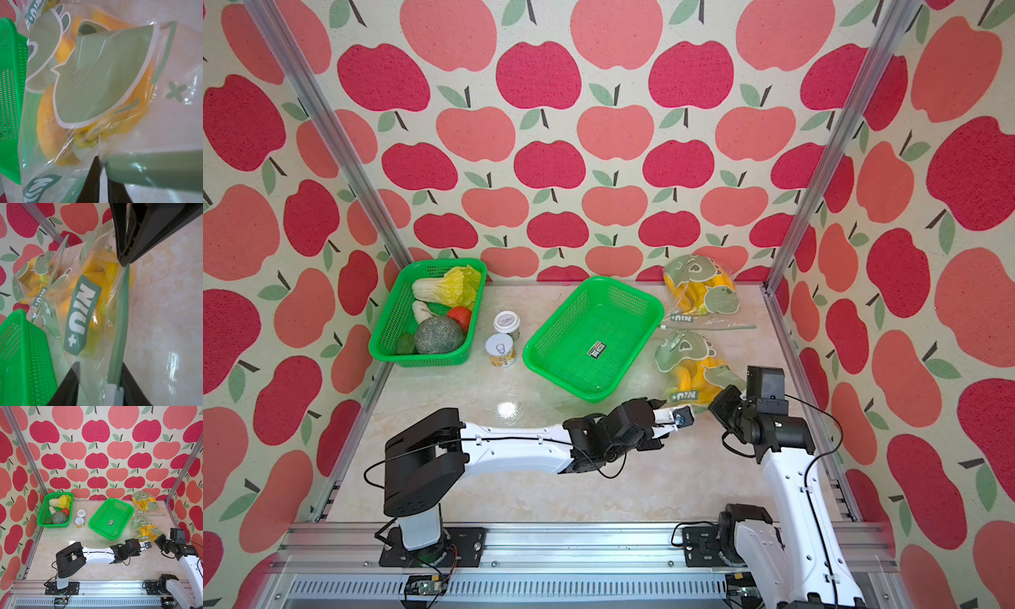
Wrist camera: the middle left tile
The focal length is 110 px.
Which way is the white slider located at (114, 394) from the fingertips, left or right, and how far?
Answer:
0.3 inches to the right
